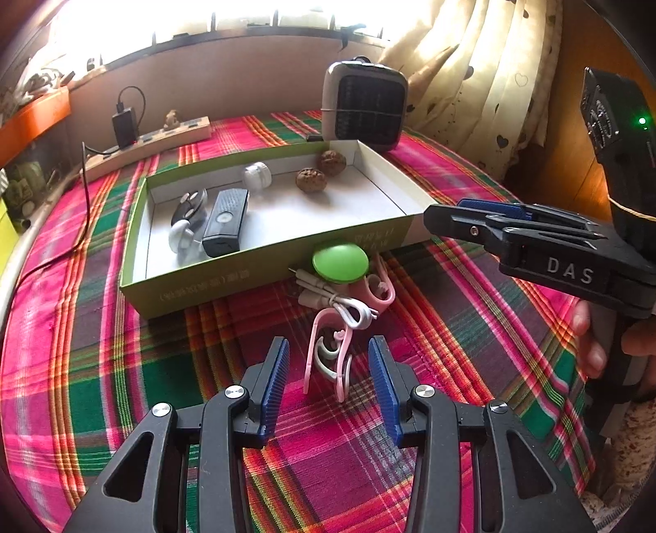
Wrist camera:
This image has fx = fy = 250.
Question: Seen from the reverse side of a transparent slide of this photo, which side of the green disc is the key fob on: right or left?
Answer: right

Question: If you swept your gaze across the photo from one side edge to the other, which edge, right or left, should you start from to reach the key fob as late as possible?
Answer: right

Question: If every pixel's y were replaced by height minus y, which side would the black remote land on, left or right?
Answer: left

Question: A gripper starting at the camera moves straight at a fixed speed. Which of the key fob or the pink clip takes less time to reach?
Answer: the pink clip

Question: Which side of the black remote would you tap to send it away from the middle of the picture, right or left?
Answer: right

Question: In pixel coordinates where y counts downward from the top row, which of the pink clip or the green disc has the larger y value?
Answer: the pink clip

